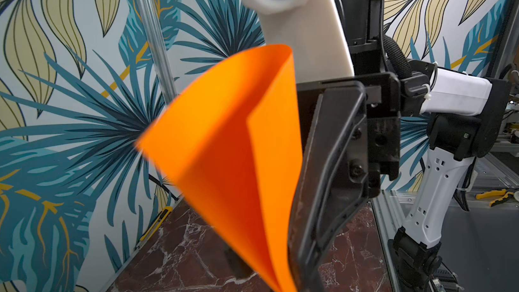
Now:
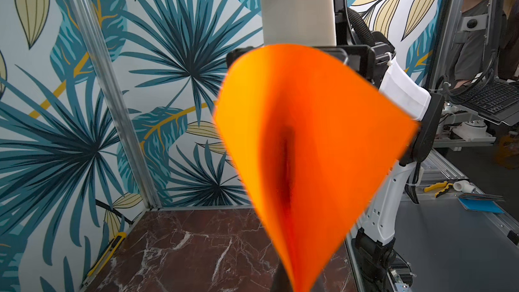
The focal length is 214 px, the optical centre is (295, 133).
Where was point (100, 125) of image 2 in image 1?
[154, 108]
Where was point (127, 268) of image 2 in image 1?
[171, 239]
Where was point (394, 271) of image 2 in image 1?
[436, 280]
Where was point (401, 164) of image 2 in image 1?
[456, 158]
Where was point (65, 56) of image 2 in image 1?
[130, 44]
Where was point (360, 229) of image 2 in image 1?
[401, 229]
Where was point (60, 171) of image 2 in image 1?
[123, 145]
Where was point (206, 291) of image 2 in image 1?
[239, 270]
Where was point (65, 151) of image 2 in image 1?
[126, 128]
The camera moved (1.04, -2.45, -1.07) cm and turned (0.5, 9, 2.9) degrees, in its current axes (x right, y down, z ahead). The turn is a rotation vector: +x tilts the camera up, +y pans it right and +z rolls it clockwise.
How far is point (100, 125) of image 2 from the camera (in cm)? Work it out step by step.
In image 1: (154, 108)
Lens distortion: small
Without the rotation = (154, 108) rotated by (-0.5, -9, -2.9) degrees = (99, 116)
Parallax in y = 116 - 125 = -9 px, too small to triangulate
Estimated depth: about 65.1 cm
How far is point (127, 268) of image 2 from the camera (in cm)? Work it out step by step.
In image 1: (171, 239)
Lens distortion: small, but non-square pixels can throw off triangulation
Estimated depth: about 60.3 cm
